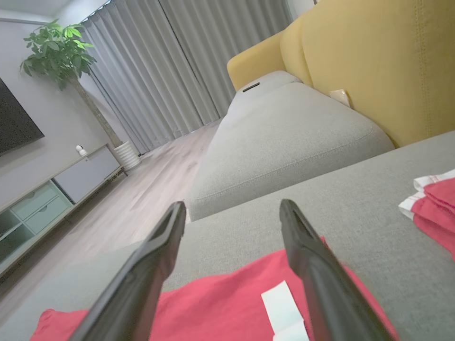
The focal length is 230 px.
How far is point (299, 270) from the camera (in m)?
0.083
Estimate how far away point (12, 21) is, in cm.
263.9
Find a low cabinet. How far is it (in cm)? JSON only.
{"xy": [21, 209], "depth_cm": 185.4}
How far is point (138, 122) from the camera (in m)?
3.958
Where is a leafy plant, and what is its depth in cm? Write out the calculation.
Location: (59, 52)
Edges: (26, 73), (83, 40)
Apparent size = sqrt((83 - 26)**2 + (73 - 40)**2) = 66 px
Real size ~ 80.3 cm
Depth = focal length * real size / apparent size = 230 * 80.3 / 66 = 279.8 cm
